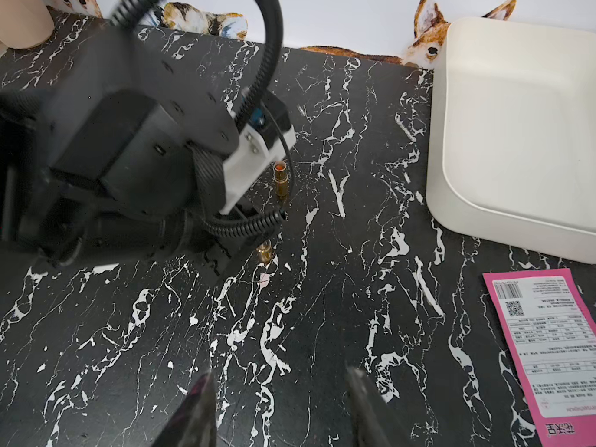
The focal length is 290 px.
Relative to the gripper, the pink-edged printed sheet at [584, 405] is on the right.
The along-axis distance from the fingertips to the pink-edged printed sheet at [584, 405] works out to 5.4 inches.
